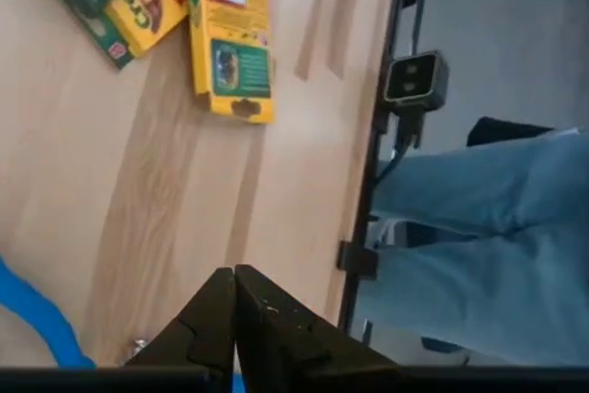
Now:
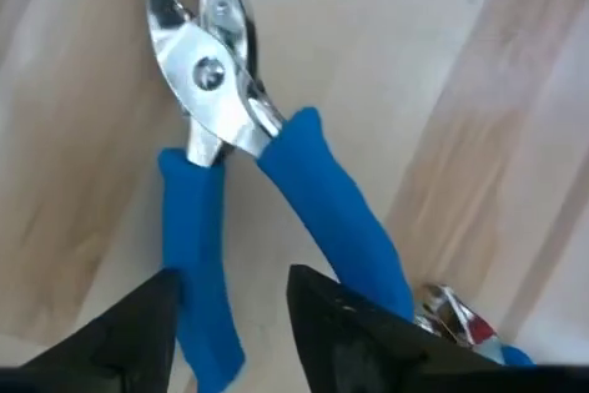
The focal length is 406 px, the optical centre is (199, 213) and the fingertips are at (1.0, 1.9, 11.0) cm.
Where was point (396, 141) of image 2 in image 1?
[81, 246]
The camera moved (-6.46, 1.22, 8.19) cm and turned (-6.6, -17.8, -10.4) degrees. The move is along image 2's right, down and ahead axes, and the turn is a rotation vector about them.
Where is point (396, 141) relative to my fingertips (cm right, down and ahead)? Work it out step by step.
In image 1: (81, 246)
Lens distortion: small
Without the rotation = (81, 246) rotated by (6.6, 17.8, 10.4) degrees = (210, 189)
Disparity in x = 210 - 396 = -186 px
Pixels from centre = 210 - 199 = 11 px
Depth = (focal length · move right - pixels from centre · move ahead) / disparity = (406 · (-6.46) - 11 · 8.19) / (-186) = (-2622.76 - 90.09) / (-186) = -2712.85 / (-186) = 14.6 cm
Right of the camera = (x - centre x) · depth / focal length = (396 - 199) · 14.6 / 406 = 7.1 cm
Down from the camera = (y - centre y) · depth / focal length = (141 - 213) · 14.6 / 406 = -2.6 cm
Offset = (right, down, depth) - fingertips = (7.1, -2.6, 14.6) - (1.0, 1.9, 11.0) = (6.1, -4.5, 3.6) cm
Between the fingers? no
